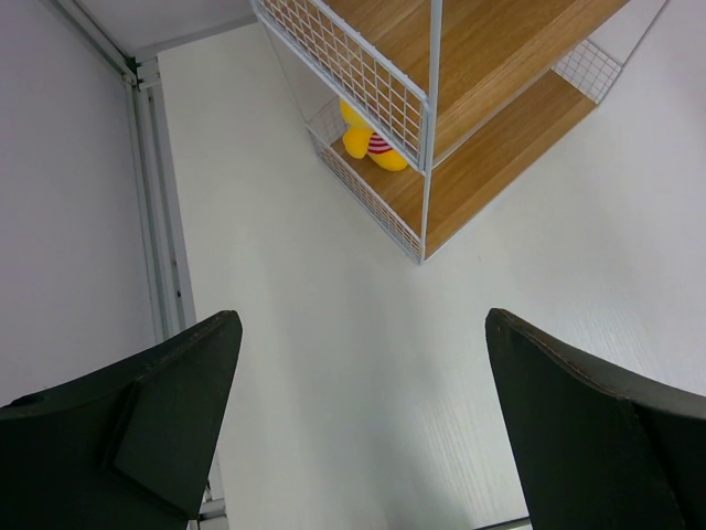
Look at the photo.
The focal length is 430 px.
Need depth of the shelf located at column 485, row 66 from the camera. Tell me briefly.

About 0.287 metres.

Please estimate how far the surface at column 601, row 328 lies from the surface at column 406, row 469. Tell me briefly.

Around 0.263 metres, point to point.

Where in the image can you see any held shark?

This photo doesn't show any held shark.

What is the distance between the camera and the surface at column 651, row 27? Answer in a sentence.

I'd say 0.415 metres.

